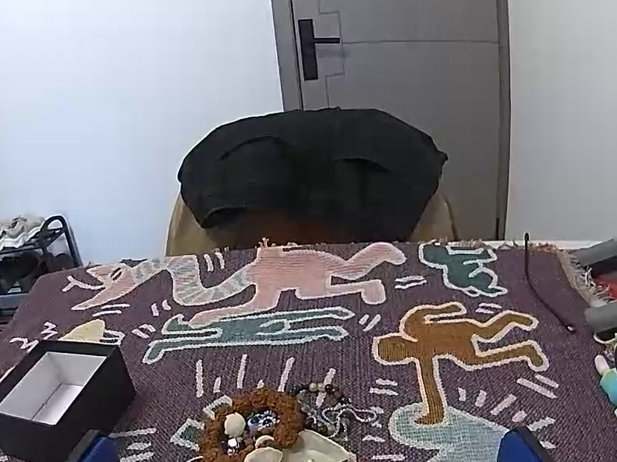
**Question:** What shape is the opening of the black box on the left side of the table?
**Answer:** Rectangular

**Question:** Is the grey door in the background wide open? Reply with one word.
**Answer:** No

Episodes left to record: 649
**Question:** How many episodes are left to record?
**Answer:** 649 episodes

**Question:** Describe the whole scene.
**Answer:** A table is covered with a purple woven cloth decorated with cartoon-like figures, and an open box, some beaded jewellery and other small items sit on it. Behind the table, a dark garment is draped over a chair. A grey door and pale walls are in the background.

**Question:** Before I go further, how long is the black jacket at column 312, row 174 (centimeters)? Just the number.
**Answer:** 47.6

